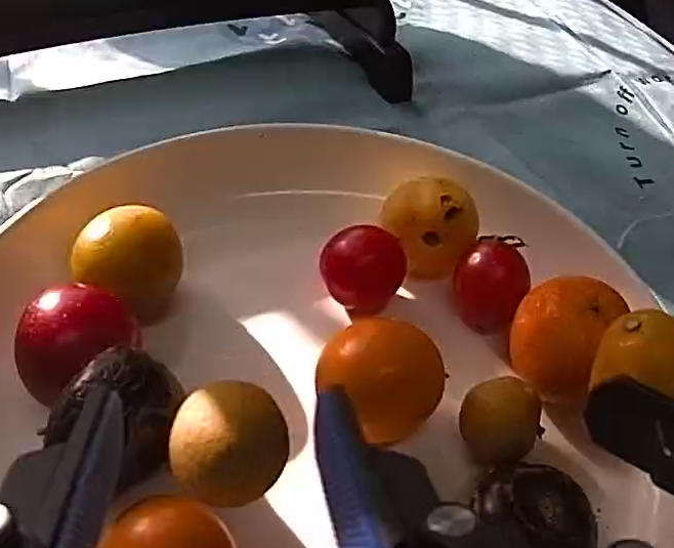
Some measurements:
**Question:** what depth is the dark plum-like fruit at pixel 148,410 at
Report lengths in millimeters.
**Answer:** It's 154mm away.

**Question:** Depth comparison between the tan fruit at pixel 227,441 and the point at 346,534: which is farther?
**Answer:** The farther one is the tan fruit at pixel 227,441.

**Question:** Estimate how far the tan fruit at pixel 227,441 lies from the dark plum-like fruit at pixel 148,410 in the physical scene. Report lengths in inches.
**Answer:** It comes to 1.7in.

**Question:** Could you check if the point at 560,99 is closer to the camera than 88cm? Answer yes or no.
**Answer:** Yes.

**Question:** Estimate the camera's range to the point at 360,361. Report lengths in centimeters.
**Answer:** Estimated at 18.1cm.

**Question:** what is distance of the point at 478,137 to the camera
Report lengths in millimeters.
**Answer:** It's 334mm away.

